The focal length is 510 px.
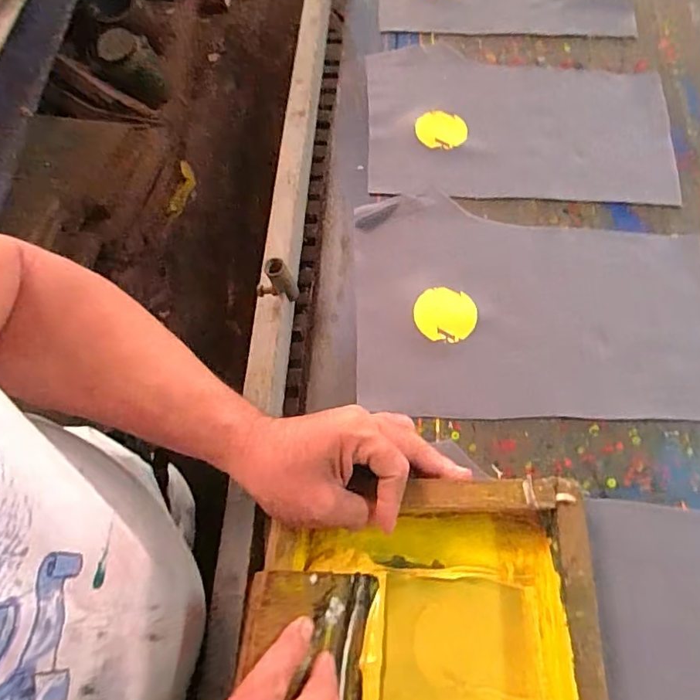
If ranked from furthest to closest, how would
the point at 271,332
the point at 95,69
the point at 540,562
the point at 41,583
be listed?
the point at 95,69
the point at 271,332
the point at 540,562
the point at 41,583

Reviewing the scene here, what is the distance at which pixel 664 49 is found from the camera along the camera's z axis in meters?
0.584

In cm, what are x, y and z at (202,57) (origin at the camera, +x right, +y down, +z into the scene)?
(-52.8, -107.1, 176.3)

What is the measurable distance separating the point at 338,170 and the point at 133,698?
486mm

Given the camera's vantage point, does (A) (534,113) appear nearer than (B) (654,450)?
No

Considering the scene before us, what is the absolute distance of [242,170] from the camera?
1708mm

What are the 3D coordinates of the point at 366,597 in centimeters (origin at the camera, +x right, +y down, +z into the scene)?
(1.6, 18.4, 41.7)

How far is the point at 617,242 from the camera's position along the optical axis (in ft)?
1.647

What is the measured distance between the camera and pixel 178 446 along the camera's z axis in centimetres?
40.5

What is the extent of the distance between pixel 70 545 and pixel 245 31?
6.793 ft

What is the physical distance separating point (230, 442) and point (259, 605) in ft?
0.352

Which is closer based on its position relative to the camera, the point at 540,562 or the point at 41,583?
the point at 41,583

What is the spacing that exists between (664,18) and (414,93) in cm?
36.4

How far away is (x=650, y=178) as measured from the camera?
519 mm

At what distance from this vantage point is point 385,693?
1.370ft

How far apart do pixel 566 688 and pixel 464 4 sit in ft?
2.488

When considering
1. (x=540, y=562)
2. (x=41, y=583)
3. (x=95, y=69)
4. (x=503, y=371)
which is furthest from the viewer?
(x=95, y=69)

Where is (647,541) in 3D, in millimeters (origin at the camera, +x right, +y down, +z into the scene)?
(250, 156, 428)

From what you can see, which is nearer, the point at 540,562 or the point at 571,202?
the point at 540,562

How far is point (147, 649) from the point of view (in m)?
0.368

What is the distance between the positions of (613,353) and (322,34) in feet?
1.840

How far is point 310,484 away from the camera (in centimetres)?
37.9

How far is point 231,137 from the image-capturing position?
172.0 centimetres
